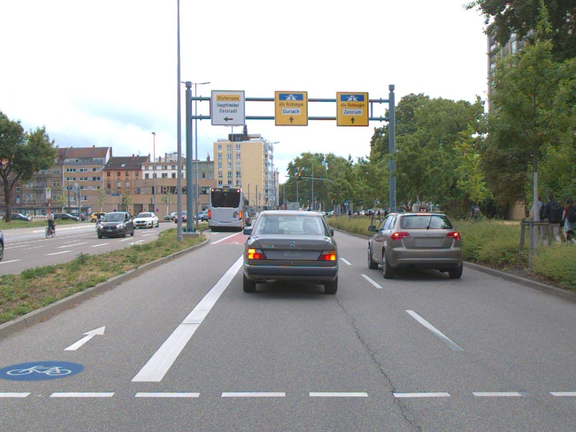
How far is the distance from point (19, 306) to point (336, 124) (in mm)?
27826

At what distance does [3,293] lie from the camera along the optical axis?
11327 mm

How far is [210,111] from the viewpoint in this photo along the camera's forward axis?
35808 millimetres

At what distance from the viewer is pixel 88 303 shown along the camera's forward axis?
10.8m

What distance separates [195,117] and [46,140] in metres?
43.2

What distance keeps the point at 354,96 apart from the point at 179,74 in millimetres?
10161

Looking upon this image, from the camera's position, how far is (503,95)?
15370mm

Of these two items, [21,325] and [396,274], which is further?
[396,274]

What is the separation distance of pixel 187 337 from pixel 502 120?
10.4 meters

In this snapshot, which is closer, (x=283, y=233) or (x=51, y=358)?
(x=51, y=358)

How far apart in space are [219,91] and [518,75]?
72.8ft

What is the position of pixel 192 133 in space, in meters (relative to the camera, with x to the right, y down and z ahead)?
(-4.93, -4.03, 36.09)

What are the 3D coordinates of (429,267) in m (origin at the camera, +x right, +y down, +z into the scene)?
(2.98, 1.04, 14.52)

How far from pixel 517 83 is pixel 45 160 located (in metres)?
64.6

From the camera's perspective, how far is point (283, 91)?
3661 centimetres

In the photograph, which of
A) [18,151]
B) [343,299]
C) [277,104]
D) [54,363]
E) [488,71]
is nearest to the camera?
[54,363]

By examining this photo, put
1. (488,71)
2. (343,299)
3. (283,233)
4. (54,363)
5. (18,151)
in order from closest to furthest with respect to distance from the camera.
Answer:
(54,363), (343,299), (283,233), (488,71), (18,151)

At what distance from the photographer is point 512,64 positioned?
16160 mm

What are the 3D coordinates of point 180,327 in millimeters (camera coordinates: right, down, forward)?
(-1348, 1324, 8799)

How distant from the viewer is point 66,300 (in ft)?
34.1

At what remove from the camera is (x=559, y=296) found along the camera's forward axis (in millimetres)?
11997

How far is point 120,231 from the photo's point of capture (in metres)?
42.7

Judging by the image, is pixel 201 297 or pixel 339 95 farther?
pixel 339 95
